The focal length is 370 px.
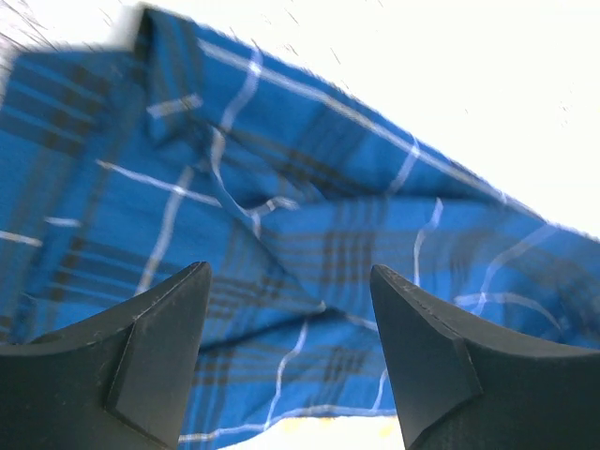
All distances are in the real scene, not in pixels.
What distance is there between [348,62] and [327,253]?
4.62 inches

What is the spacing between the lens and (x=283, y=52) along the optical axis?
0.665ft

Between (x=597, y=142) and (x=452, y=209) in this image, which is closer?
(x=452, y=209)

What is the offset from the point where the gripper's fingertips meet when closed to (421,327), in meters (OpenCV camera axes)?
(0.034, 0.007, -0.057)

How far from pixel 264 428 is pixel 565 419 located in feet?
0.889

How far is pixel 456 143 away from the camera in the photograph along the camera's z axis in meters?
0.284

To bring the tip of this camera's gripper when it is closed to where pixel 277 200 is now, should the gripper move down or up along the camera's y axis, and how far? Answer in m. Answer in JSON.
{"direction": "up", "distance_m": 0.035}

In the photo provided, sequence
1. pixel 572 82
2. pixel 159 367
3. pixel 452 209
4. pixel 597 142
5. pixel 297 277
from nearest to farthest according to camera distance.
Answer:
1. pixel 159 367
2. pixel 297 277
3. pixel 452 209
4. pixel 572 82
5. pixel 597 142

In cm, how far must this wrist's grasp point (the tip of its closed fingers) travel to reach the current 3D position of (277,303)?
11.7

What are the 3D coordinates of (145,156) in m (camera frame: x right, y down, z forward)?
(-0.073, -0.036, 0.182)

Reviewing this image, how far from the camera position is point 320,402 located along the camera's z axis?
0.320m

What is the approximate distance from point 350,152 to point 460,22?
117 millimetres

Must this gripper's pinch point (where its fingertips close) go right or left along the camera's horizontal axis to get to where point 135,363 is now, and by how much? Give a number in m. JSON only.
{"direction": "left", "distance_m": 0.034}

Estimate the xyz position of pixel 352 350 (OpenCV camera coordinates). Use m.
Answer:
(0.051, 0.102, 0.307)

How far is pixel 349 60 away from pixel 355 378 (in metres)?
0.260

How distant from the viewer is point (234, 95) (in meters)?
0.180

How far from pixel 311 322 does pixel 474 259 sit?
16.1 centimetres

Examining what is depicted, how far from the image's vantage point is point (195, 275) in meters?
0.130

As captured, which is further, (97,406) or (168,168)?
(168,168)

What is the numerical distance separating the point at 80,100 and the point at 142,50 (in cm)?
3.6

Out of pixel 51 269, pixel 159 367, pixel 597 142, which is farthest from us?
pixel 597 142

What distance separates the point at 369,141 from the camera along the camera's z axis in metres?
0.227

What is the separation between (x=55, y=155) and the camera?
155 millimetres

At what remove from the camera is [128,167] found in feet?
0.587

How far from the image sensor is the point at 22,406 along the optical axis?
0.172ft

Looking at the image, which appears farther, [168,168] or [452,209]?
[452,209]

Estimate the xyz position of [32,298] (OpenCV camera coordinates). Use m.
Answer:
(-0.131, 0.035, 0.183)
